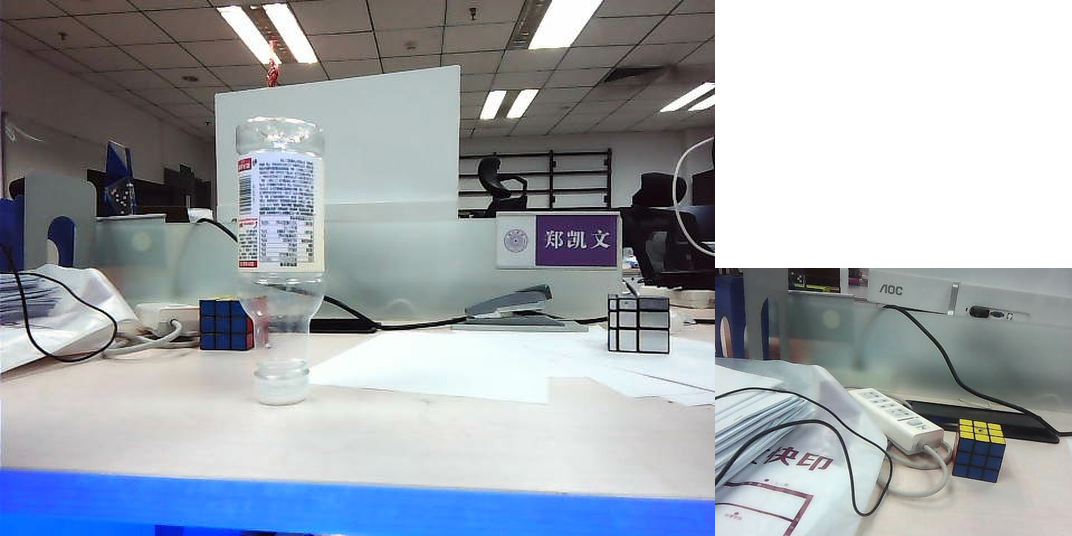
(1) Give me the range from the camera to the spot at pixel (952,437). (Unit: millimetres)
Solution: 533
(2) Please give distance of the colored cube seen at (979,450) from the spot at pixel (990,526). (Unit: millimetres)
Solution: 95
(3) Tell me the distance from the viewpoint to the spot at pixel (1063,485). (Unit: millimetres)
Solution: 437
(4) distance from the spot at pixel (952,437) to the spot at pixel (1056,362) in millimetres?
Solution: 285
(5) Report the point-to-point distance between the spot at pixel (1063,485) and the spot at pixel (774,279). (Unit: millimetres)
Solution: 545
